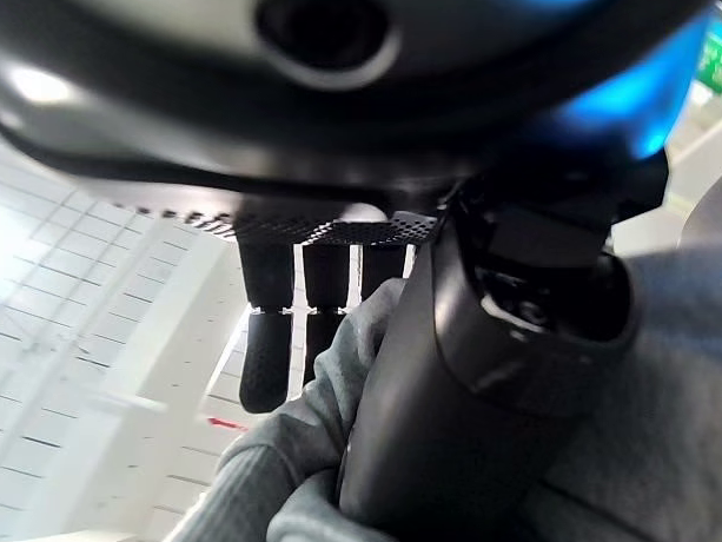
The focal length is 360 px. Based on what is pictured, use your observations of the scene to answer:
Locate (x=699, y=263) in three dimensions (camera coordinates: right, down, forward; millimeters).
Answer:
(92, -2, 93)

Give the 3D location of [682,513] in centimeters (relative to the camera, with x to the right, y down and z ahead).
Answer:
(5.6, 4.2, 5.7)

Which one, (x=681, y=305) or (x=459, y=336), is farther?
(x=681, y=305)

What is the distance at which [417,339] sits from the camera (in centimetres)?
6.5

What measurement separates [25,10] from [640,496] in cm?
11.5

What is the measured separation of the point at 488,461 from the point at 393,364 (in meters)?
0.02

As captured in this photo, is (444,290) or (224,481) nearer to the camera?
(444,290)

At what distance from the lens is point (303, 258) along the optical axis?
147mm

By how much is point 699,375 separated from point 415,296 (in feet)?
0.20

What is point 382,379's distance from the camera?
0.07 m

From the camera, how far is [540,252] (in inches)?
2.31

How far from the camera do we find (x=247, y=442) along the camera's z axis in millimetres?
89

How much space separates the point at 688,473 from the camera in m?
0.06

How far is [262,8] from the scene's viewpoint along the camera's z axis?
0.04 metres

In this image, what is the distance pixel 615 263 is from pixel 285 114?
0.194ft

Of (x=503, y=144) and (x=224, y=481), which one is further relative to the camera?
(x=224, y=481)

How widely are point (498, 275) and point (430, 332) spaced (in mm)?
15

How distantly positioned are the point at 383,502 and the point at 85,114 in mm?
83

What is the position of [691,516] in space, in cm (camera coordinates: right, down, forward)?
(5.7, 4.2, 5.6)

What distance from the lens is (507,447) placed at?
5.9 centimetres

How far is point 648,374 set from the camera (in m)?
0.07
